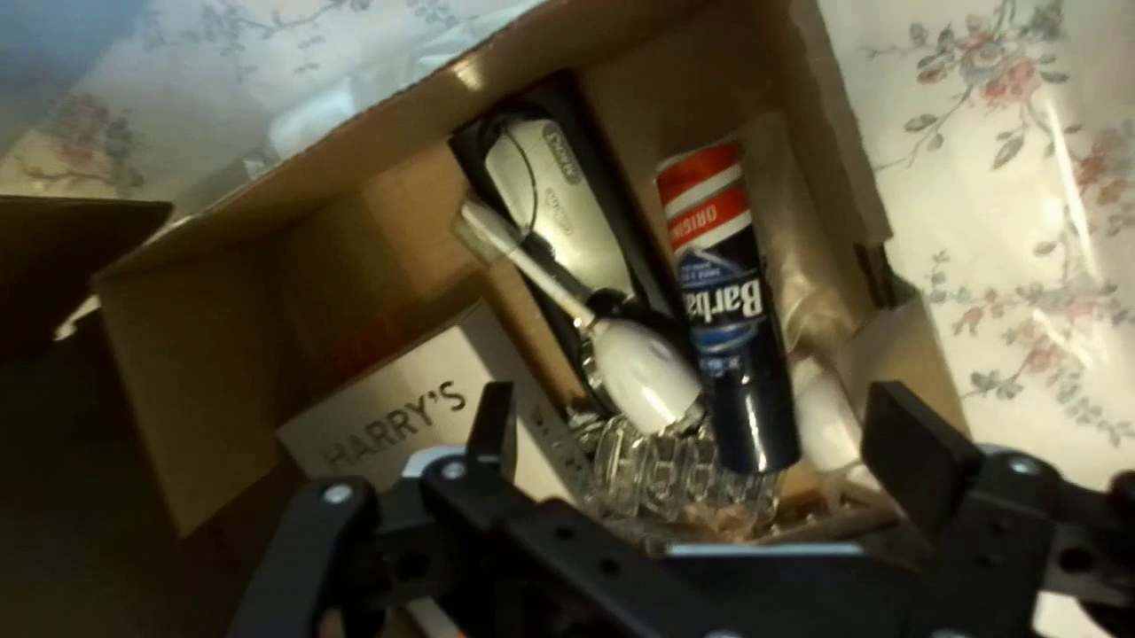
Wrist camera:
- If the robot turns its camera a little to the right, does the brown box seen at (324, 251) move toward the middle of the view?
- No.
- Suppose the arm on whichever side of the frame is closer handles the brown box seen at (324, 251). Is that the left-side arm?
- Yes.
